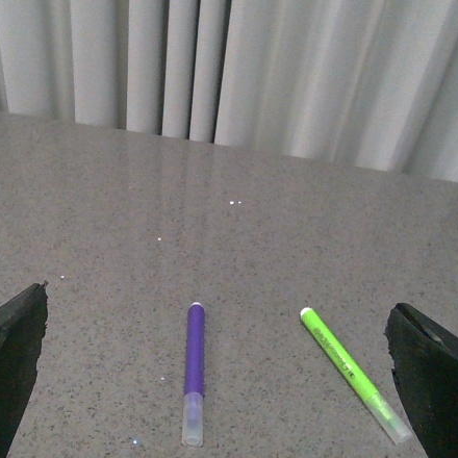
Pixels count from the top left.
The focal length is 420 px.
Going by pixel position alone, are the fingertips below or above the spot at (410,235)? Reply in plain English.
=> In the picture, the fingertips are below the spot at (410,235).
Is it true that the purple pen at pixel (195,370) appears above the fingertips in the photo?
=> No.
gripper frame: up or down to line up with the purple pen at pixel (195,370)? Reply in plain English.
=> To aim directly at the purple pen at pixel (195,370), the end effector must shift, in its own frame, down.
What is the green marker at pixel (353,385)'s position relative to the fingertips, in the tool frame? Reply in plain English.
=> Relative to the jaws and in their own frame, the green marker at pixel (353,385) is 0.136 m right, 0.224 m down and 0.146 m forward.
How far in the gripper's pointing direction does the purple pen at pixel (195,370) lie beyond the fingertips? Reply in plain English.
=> The remaining forward travel before the fingers are even with the purple pen at pixel (195,370) is 0.151 m.
